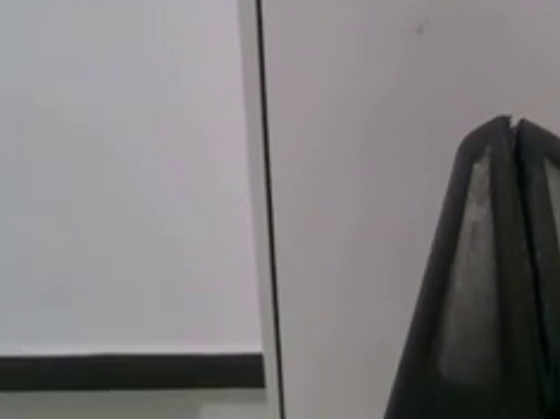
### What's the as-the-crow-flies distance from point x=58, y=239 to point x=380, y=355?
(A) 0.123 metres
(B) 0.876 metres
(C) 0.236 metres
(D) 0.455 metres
(D) 0.455 metres

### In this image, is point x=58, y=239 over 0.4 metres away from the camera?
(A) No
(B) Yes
(B) Yes

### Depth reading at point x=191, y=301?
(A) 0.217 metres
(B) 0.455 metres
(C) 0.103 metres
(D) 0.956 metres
(D) 0.956 metres

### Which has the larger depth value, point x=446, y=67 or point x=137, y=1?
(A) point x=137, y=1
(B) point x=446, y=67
(A) point x=137, y=1

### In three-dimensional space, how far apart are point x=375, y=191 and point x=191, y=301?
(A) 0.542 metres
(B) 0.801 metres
(A) 0.542 metres

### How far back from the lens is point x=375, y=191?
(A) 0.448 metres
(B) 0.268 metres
(A) 0.448 metres

